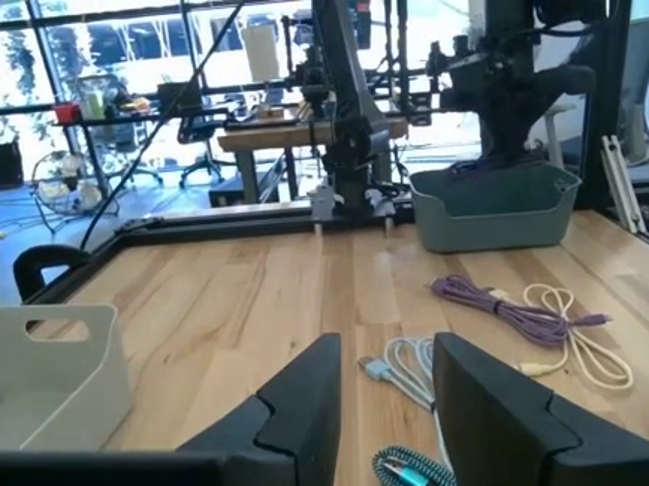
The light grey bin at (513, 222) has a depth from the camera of 60 cm.
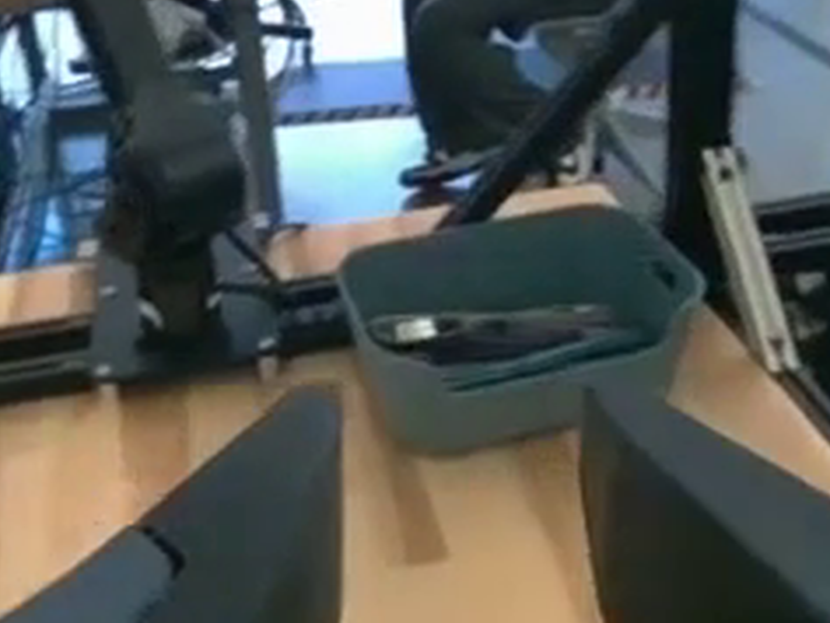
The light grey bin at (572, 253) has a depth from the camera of 75 cm.
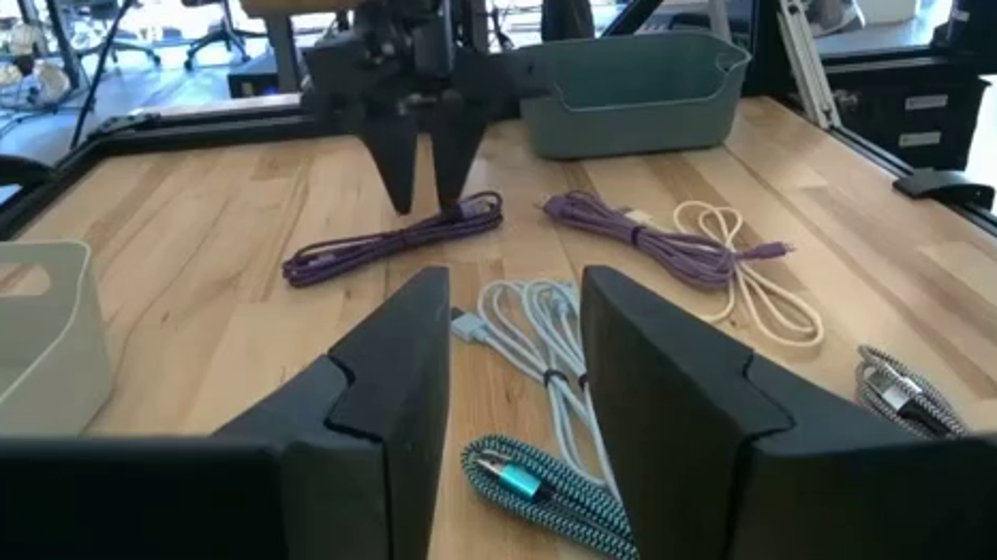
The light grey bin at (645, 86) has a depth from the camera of 72 cm.
